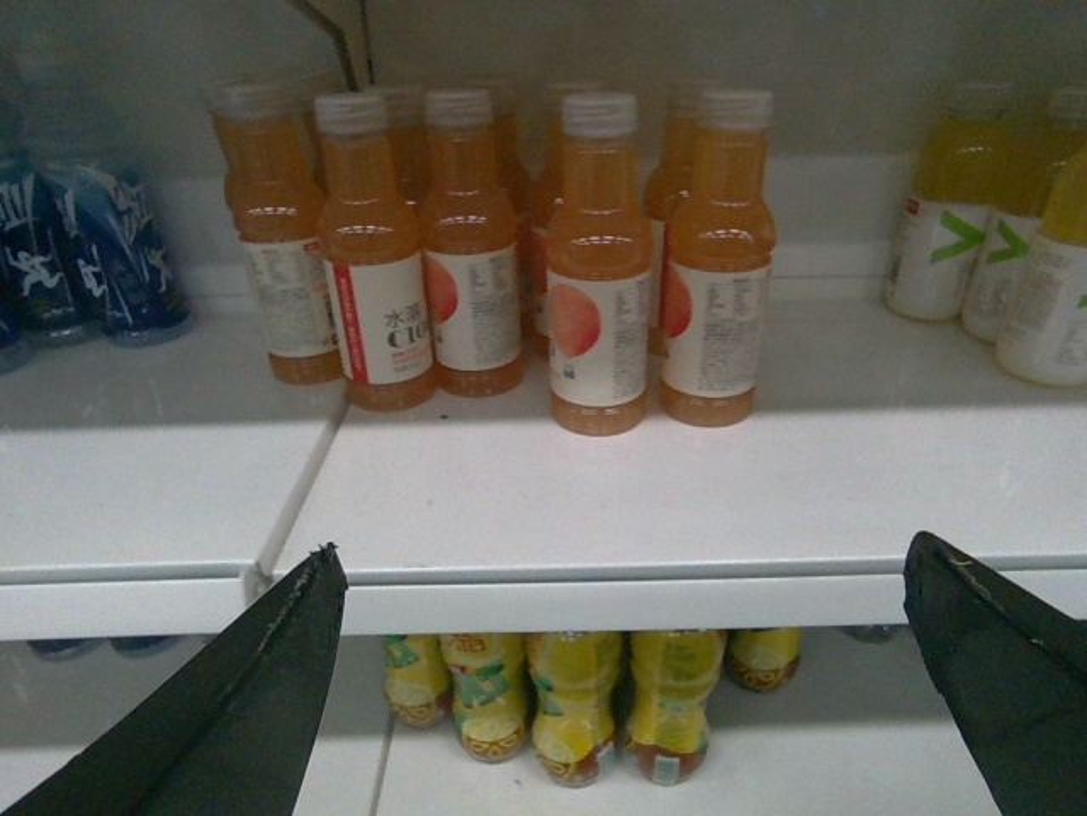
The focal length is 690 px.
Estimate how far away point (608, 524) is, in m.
0.36
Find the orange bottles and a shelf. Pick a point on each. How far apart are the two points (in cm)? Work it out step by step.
Orange bottles: pixel (597, 272), depth ≈ 38.2 cm
Shelf: pixel (678, 492), depth ≈ 38.7 cm
Offset in the image plane ≈ 13.1 cm
Depth offset = 38.7 − 38.2 = 0.5 cm
Distance = √(offset in the image plane² + depth offset²) = √(13.1² + 0.5²) = 13.1 cm
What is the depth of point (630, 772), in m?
0.55
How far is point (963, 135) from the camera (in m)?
0.51
